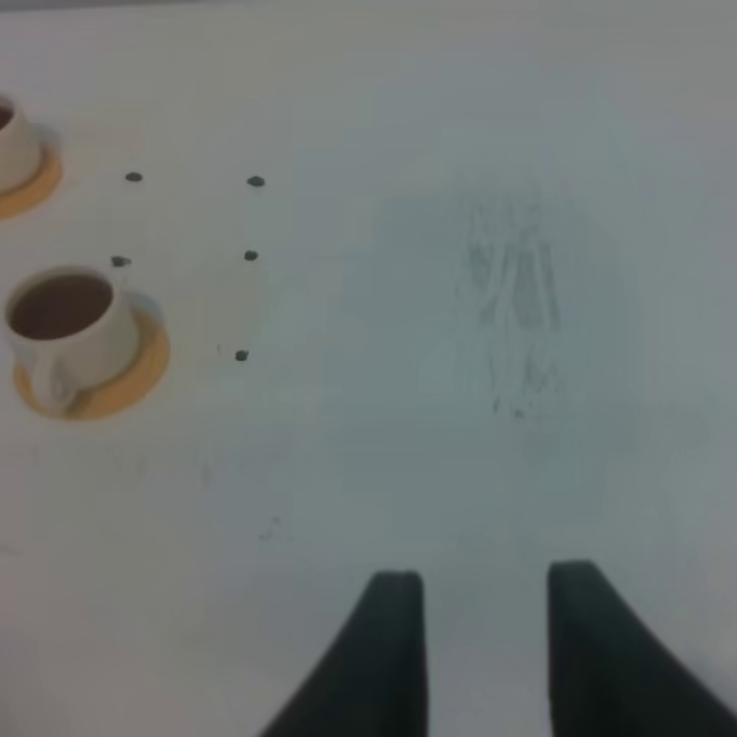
Question: Compute the distance from the fingertips to the cup at 69,329.
Answer: Approximately 37.4 cm

Question: In this image, is the beige coaster at 125,390 less than 15 cm from the tips of the fingers? Write 1 for yes and 0 for no.
Answer: 0

